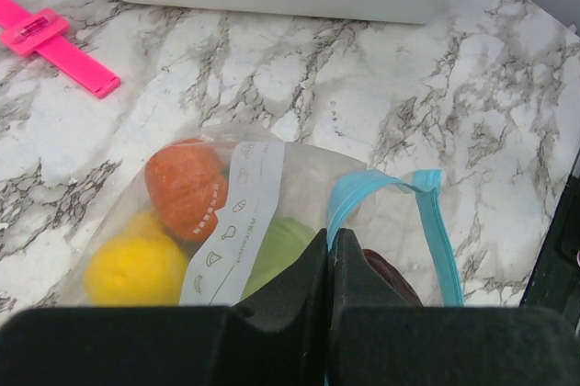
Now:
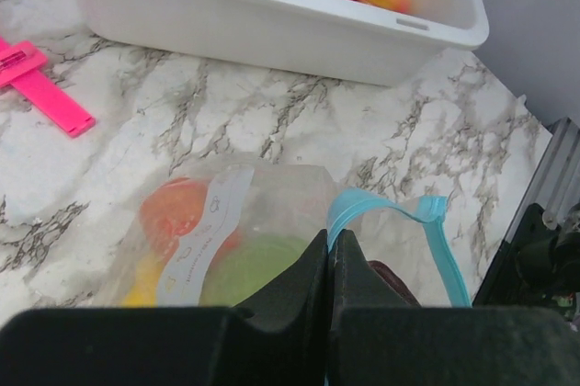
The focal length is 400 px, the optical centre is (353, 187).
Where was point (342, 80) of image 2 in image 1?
[370, 22]
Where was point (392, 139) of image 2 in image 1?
[431, 77]
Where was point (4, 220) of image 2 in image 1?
[41, 181]
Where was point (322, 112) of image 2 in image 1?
[352, 56]
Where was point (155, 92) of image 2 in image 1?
[178, 49]
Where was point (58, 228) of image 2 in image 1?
[93, 186]
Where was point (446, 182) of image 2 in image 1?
[496, 118]
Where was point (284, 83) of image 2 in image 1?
[309, 30]
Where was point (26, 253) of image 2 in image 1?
[64, 212]
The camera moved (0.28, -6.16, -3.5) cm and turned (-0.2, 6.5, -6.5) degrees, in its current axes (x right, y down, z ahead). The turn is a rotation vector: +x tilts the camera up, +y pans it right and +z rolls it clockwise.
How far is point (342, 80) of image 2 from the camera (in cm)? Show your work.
Same point in image 1: (370, 22)
Lens distortion: small
Without the rotation = (370, 22) rotated by (0.2, -6.5, 6.5) degrees = (343, 21)
Shift in y = 21 - 80 = -59 px
Pixels from centre = 21 - 187 = -166 px
Depth = (focal length * move down - pixels from centre * move ahead) / shift = (400 * (-6.16) - (-166) * (-3.5)) / (-59) = (-2464 - 581) / (-59) = -3045 / (-59) = 51.6 cm
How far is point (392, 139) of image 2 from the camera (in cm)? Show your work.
Same point in image 1: (431, 77)
Lens distortion: small
Without the rotation = (431, 77) rotated by (0.2, -6.5, 6.5) degrees = (397, 84)
Shift in y = 84 - 139 = -55 px
Pixels from centre = 84 - 187 = -103 px
Depth = (focal length * move down - pixels from centre * move ahead) / shift = (400 * (-6.16) - (-103) * (-3.5)) / (-55) = (-2464 - 360.5) / (-55) = -2824.5 / (-55) = 51.4 cm
